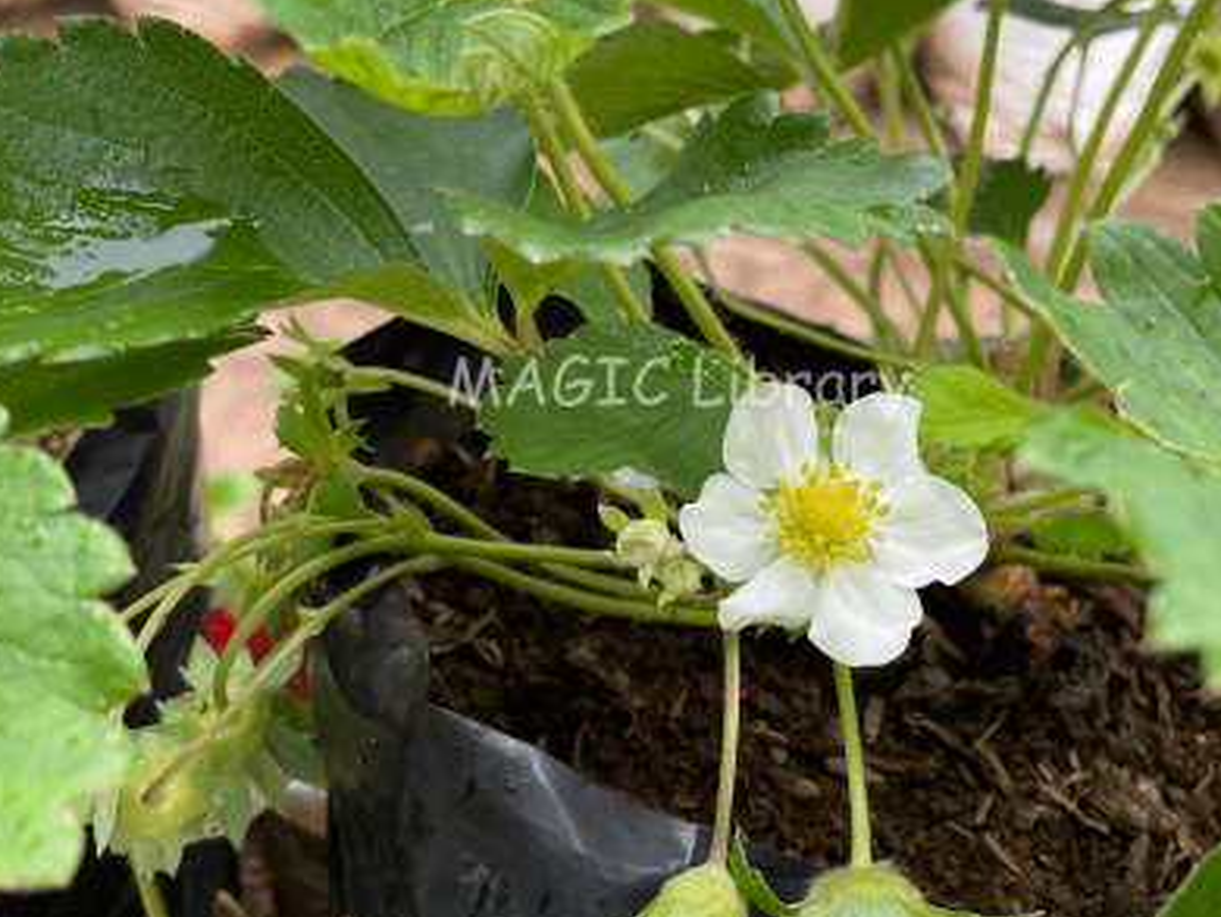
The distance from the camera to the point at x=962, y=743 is 31.7 centimetres.
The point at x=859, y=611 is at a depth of 24.6 centimetres.
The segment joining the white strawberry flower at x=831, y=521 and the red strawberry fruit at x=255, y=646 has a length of 11.4 centimetres.
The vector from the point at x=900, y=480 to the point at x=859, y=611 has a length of 1.6 centimetres.
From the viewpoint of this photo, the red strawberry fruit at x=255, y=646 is 32.6 centimetres away.
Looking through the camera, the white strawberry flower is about 25.0 centimetres away.
